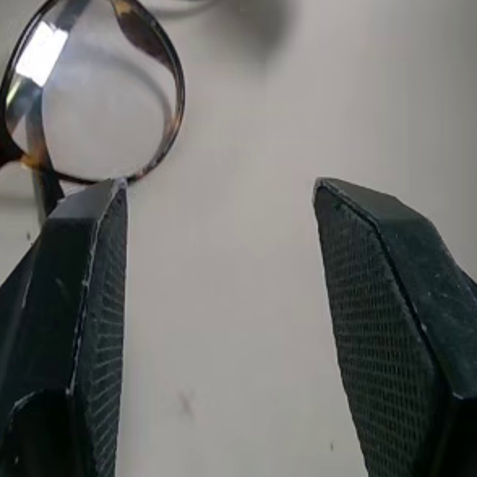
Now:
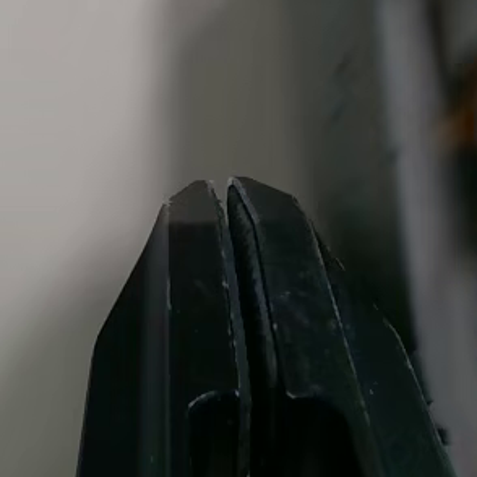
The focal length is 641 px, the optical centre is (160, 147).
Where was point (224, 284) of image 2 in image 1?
on the gripper
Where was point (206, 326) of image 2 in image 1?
on the gripper
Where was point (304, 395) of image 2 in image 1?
on the gripper
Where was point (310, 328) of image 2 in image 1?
on the gripper
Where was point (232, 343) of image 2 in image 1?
on the gripper
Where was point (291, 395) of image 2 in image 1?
on the gripper
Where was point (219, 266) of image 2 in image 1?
on the gripper
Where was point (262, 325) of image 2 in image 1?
on the gripper
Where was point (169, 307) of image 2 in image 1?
on the gripper
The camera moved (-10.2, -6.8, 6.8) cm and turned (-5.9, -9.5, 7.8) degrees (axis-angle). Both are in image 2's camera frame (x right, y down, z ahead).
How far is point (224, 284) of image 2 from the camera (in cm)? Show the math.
Same point in image 1: it moves with the camera, so can't triangulate
Estimated depth ~ 6.8 cm
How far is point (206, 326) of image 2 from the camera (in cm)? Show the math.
Same point in image 1: it moves with the camera, so can't triangulate
Estimated depth ~ 6.3 cm
